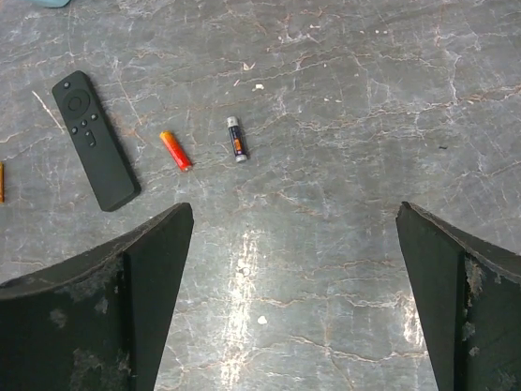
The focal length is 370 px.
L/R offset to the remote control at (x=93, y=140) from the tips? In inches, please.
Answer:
Roughly 7.5in left for the remote control at (x=93, y=140).
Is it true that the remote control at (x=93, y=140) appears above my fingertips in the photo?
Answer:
Yes.
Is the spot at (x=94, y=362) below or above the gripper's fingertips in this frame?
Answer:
The spot at (x=94, y=362) appears below the gripper's fingertips in the frame.
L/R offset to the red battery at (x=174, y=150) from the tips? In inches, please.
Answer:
Roughly 4.3in left for the red battery at (x=174, y=150).
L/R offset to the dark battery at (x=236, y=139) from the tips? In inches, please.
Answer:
Roughly 2.0in left for the dark battery at (x=236, y=139).
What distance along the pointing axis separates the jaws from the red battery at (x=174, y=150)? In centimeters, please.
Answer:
Looks like 14.3cm.
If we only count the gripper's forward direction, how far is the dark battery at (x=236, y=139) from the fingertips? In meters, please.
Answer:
Around 0.144m to go.
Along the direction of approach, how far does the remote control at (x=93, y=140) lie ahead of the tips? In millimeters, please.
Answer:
I'd say 162mm.
